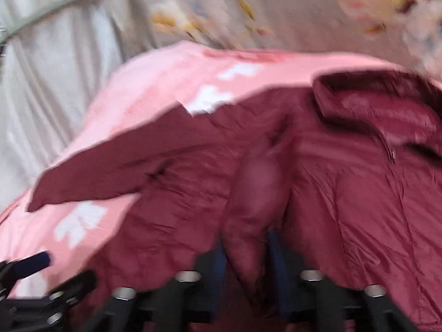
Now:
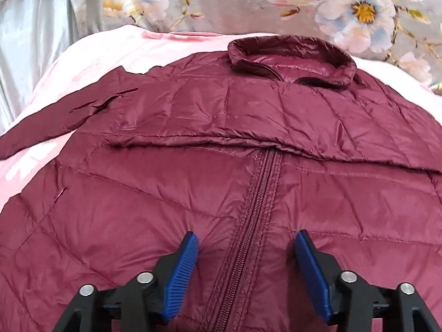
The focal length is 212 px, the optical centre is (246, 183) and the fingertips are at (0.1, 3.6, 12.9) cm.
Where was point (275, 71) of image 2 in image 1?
[374, 126]
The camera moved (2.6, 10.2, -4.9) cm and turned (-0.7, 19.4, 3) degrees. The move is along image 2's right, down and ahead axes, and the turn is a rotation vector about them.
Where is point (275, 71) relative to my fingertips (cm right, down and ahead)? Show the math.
In image 1: (374, 126)
Lens distortion: too large to triangulate
Depth ≈ 28.6 cm
Right of the camera ≈ 4.3 cm
Down from the camera ≈ -16.9 cm
From the fingertips = (right, down, depth) - fingertips = (4.3, -16.9, 28.6) - (0.1, 3.6, 12.9) = (4.2, -20.5, 15.7) cm
Between the fingers? no
